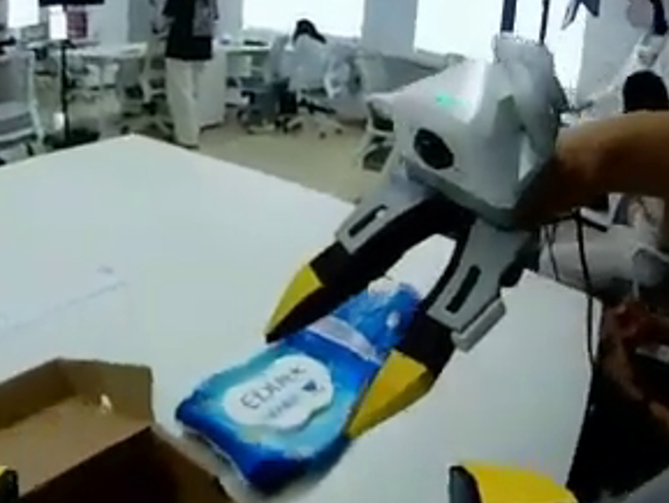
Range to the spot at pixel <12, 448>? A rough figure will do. 31 centimetres, roughly.
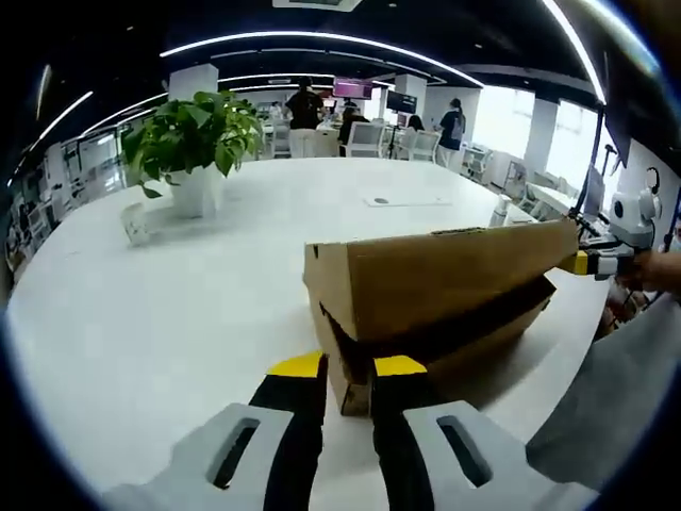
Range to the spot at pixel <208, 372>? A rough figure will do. 18 centimetres, roughly.
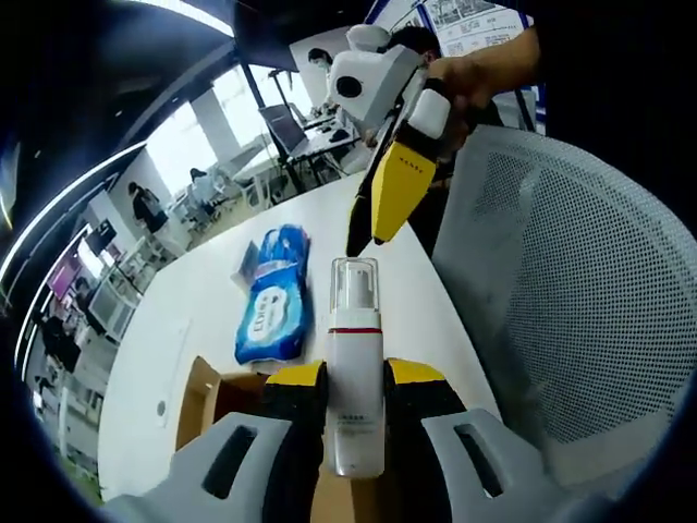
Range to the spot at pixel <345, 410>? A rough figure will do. 9 centimetres, roughly.
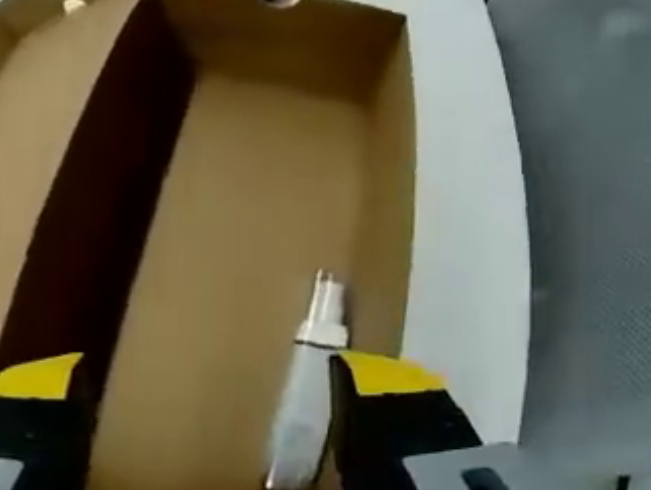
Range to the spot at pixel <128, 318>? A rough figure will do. 22 centimetres, roughly.
